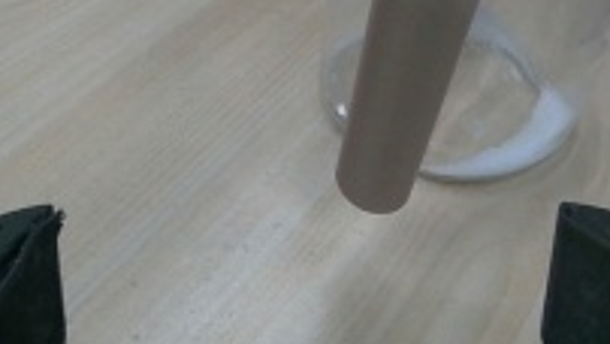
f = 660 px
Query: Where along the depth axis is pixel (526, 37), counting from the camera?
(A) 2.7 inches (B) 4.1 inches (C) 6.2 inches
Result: C
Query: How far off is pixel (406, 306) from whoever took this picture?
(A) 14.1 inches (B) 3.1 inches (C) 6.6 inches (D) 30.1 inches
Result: C
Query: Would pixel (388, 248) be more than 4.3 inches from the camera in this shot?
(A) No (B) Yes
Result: B
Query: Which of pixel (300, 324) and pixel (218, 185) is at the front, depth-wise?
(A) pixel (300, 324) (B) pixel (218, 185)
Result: A
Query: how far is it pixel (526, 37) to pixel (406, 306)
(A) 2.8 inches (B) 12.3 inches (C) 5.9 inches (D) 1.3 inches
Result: A
